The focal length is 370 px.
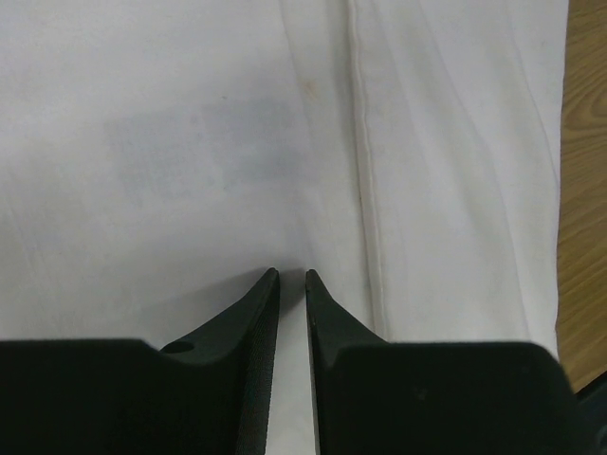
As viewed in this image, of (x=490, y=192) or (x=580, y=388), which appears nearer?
(x=490, y=192)

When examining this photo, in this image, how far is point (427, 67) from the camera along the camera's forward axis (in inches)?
5.94

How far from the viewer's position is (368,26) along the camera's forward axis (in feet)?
0.451

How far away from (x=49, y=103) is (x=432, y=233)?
15.2 cm

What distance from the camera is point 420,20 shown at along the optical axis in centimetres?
14.5

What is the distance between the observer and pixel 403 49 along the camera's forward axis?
0.145 metres

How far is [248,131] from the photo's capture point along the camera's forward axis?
0.133 m

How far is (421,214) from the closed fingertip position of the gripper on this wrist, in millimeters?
66

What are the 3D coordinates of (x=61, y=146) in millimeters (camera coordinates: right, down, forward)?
(-75, -26, 112)

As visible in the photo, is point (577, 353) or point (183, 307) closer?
point (183, 307)

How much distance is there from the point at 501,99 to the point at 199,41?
0.432 feet

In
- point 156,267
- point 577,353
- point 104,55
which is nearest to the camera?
point 104,55

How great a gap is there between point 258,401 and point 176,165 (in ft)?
0.264

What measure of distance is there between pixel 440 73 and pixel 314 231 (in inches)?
3.33

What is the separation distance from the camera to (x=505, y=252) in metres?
0.187

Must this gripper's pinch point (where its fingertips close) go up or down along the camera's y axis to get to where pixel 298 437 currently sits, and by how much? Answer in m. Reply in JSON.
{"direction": "down", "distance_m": 0.076}

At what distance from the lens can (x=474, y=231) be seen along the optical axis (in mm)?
178

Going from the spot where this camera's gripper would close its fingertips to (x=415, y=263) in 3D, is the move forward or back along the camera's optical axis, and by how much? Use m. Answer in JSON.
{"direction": "forward", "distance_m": 0.021}

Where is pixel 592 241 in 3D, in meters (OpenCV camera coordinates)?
(0.175, 0.006, 0.224)

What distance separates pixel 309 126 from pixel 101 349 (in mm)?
121

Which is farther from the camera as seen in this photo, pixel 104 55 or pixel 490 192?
pixel 490 192

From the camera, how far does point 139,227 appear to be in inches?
4.97

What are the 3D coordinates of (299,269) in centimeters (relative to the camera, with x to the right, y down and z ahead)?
(-0.3, 1.5, 15.2)

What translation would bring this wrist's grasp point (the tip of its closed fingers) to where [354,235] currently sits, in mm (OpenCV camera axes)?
(27, -17, 10)

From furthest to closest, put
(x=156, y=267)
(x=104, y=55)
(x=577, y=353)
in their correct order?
(x=577, y=353)
(x=156, y=267)
(x=104, y=55)

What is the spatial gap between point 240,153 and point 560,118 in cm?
16.3

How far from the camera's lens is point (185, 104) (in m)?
0.123
